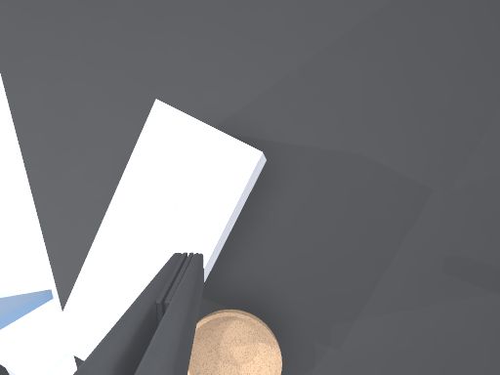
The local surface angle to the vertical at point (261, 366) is 53°.
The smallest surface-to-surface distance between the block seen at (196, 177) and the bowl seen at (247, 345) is 16 millimetres.
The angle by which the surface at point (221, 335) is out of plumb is 90°.
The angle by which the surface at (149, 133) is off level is 0°.
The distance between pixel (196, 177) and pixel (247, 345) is 236 millimetres.
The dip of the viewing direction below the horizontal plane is 83°.
